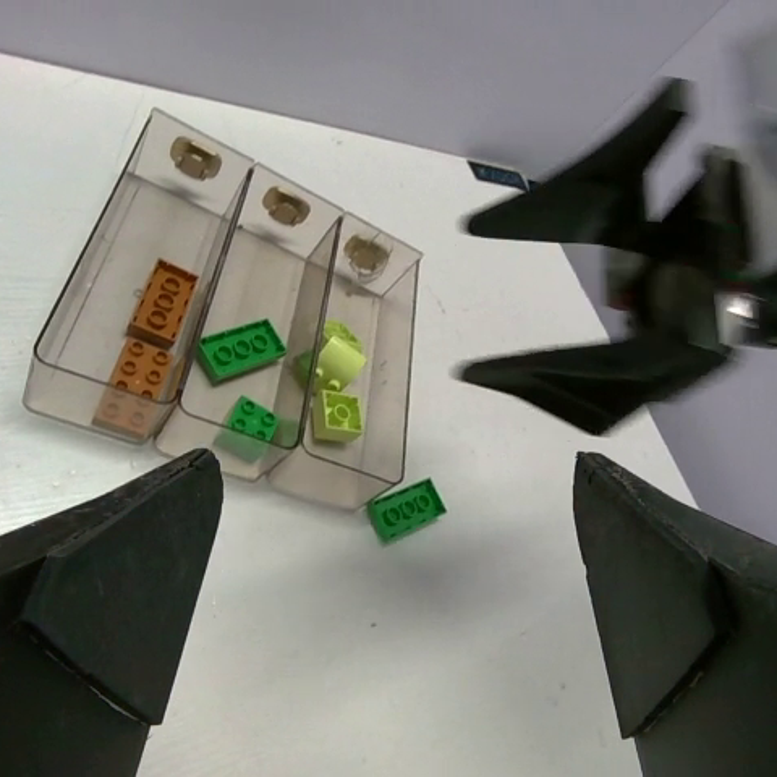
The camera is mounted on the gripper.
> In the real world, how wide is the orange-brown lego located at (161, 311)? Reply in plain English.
My estimate is 29 millimetres.
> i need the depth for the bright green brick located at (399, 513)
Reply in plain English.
Close to 487 millimetres.
